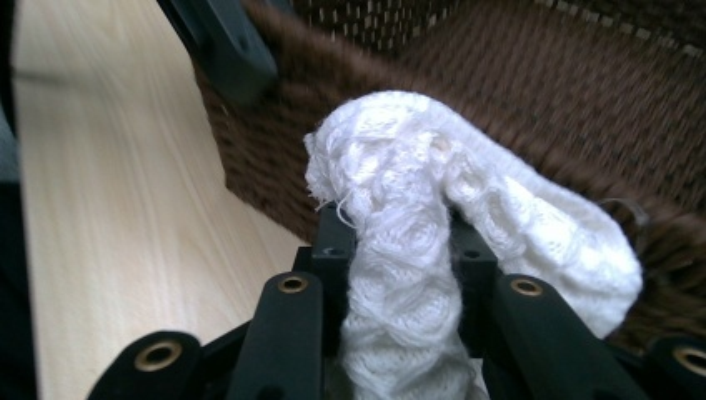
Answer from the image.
Tell me the distance from the viewpoint to the white knitted cloth @ column 400, row 207.
7.6 cm
What's farther from the viewpoint: the spot at pixel column 95, row 65 or the spot at pixel column 545, row 22?
the spot at pixel column 545, row 22
closest to cam between the spot at pixel column 32, row 205 and the spot at pixel column 25, row 39?
the spot at pixel column 32, row 205
What depth would a depth sensor at the camera report for the spot at pixel column 618, row 144?
26.7 cm
Find the depth of the spot at pixel column 405, row 254.
7.1 cm
Looking at this photo, what's the depth of the spot at pixel column 380, row 177?
8.0 cm
